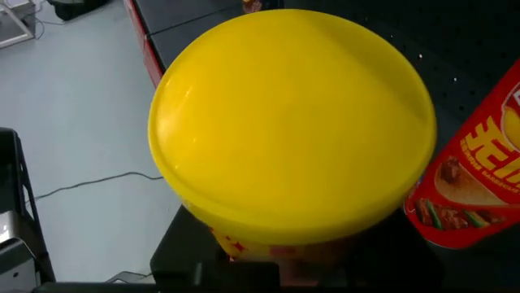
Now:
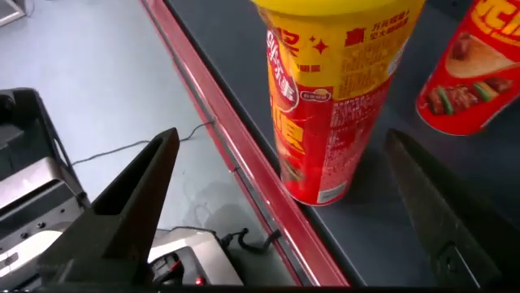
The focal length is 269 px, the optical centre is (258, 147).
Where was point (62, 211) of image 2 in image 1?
[16, 275]
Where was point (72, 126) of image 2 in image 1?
[61, 151]
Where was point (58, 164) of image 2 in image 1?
[20, 219]
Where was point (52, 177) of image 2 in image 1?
[11, 235]
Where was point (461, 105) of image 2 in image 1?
[450, 224]
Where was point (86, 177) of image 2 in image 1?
[66, 207]
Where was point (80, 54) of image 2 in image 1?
[81, 79]
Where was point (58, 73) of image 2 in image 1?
[56, 96]
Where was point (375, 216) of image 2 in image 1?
out of view
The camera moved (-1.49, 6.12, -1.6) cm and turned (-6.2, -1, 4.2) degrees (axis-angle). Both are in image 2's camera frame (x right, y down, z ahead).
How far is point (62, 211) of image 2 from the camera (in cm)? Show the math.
Same point in image 1: (16, 275)
Lens distortion: small
With the camera's turn undone = (16, 275) rotated by (6.2, 1, -4.2) degrees = (44, 255)
Shift in y = 255 - 211 = 44 px
Pixels from centre = 255 - 147 = 108 px
Depth = (focal length × move down - pixels from centre × move ahead) / shift = (269 × 6.12 - 108 × (-1.6)) / 44 = (1646.28 - (-172.8)) / 44 = 1819.08 / 44 = 41.3 cm
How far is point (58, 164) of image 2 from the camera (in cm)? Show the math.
Same point in image 1: (20, 219)
Lens distortion: small
With the camera's turn undone = (20, 219) rotated by (6.2, 1, -4.2) degrees = (39, 204)
Shift in y = 204 - 164 = 40 px
Pixels from centre = 204 - 147 = 57 px
Depth = (focal length × move down - pixels from centre × move ahead) / shift = (269 × 6.12 - 57 × (-1.6)) / 40 = (1646.28 - (-91.2)) / 40 = 1737.48 / 40 = 43.4 cm
